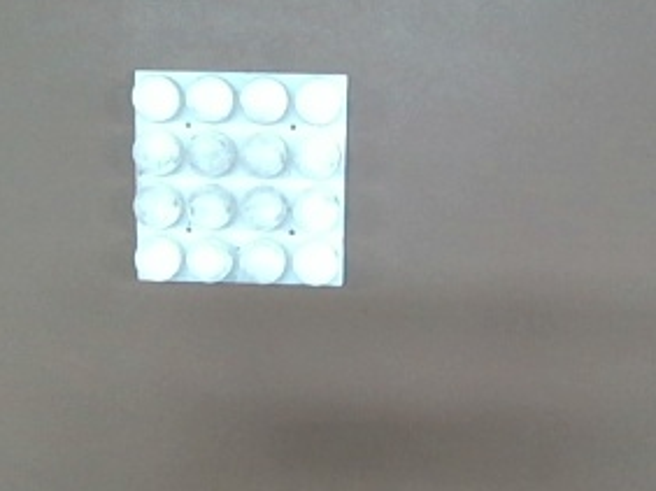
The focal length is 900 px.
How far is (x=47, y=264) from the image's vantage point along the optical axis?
0.568 metres

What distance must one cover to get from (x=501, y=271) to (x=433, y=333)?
5.7cm

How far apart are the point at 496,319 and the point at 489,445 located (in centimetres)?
8.1

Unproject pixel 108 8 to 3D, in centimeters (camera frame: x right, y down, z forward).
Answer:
(-13.2, -14.2, 54.9)

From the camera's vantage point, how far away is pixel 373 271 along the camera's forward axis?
55.8 centimetres

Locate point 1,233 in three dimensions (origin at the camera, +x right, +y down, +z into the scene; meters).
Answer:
(-0.204, -0.007, 0.568)

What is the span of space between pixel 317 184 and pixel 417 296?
0.304 feet

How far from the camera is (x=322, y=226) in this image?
1.797 feet

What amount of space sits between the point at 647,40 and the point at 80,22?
1.116 feet

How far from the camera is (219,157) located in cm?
54.2

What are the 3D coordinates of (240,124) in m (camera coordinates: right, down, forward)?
(-0.052, -0.072, 0.544)

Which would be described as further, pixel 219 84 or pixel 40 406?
pixel 40 406

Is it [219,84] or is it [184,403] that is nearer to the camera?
[219,84]

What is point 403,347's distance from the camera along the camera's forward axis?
56.2 centimetres

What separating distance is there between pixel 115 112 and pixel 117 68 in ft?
0.087

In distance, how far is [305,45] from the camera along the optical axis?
0.546m

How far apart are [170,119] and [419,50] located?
154 millimetres

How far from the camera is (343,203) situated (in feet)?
1.799

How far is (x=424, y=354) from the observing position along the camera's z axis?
56.2cm

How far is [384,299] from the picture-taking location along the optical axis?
0.559 meters
